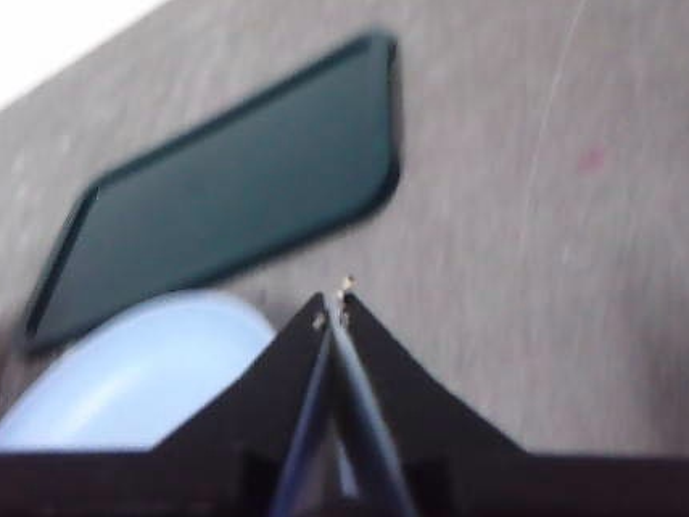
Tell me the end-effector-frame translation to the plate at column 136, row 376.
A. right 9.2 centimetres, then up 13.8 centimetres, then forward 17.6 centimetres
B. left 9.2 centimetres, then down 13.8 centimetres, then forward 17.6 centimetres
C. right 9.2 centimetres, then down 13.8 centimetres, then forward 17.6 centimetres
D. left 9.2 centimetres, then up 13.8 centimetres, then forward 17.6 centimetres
B

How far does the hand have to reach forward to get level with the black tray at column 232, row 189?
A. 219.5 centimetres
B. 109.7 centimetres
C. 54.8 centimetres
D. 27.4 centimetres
D

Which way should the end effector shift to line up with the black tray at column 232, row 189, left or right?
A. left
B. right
A

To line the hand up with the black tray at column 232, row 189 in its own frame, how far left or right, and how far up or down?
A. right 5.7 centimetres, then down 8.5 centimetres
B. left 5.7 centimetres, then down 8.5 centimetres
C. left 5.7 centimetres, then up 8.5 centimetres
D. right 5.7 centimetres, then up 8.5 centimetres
B

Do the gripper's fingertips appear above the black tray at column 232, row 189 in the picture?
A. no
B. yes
A

